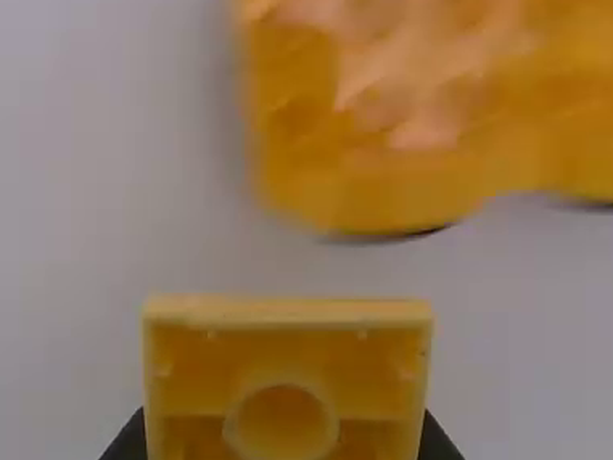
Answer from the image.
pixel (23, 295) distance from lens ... 125 mm
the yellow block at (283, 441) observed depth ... 75 mm
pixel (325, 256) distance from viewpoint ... 128 mm
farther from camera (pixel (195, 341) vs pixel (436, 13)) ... pixel (436, 13)
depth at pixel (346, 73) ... 100 mm
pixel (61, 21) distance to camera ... 112 mm
